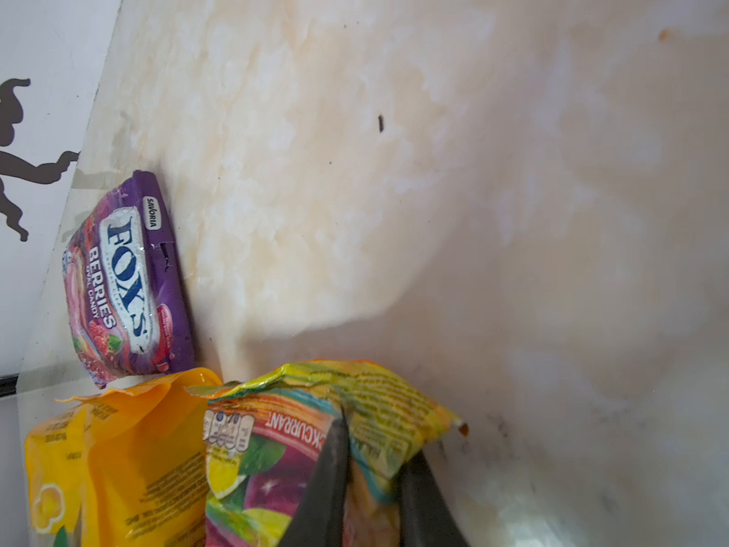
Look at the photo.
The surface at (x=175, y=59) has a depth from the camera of 0.22 m.
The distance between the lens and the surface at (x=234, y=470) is 0.10 m.
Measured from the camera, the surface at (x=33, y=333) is 0.56 m away.
